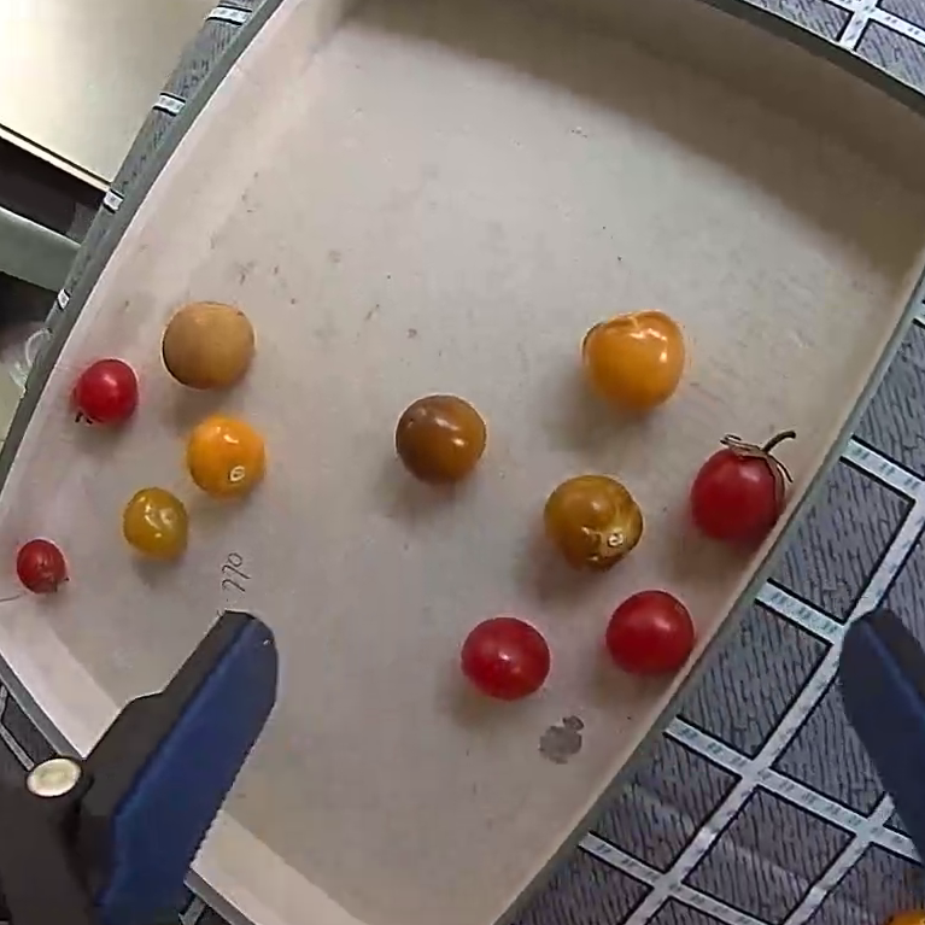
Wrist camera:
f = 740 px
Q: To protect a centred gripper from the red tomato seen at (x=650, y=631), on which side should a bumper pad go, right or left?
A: Right.
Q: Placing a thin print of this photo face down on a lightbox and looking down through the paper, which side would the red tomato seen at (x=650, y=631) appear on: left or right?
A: Left.
